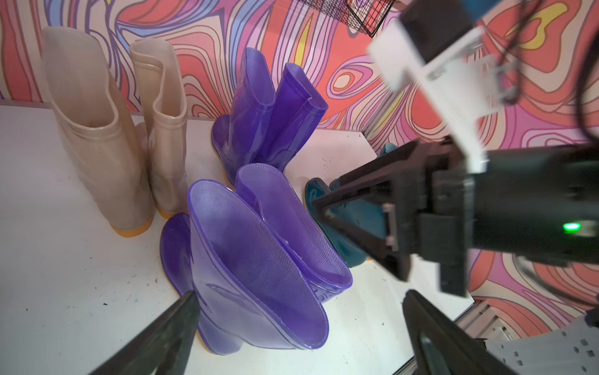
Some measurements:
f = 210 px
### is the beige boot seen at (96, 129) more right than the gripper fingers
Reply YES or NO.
NO.

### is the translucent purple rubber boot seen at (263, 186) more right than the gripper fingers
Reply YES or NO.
NO.

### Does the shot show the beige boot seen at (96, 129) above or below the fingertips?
Above.

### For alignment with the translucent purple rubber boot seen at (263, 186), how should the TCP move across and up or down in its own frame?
Left 1.7 inches, then down 1.1 inches.

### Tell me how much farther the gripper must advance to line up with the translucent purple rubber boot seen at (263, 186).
About 6.3 inches.

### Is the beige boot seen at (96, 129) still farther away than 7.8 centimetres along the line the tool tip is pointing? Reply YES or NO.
YES.

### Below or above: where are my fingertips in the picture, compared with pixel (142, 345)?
Above.

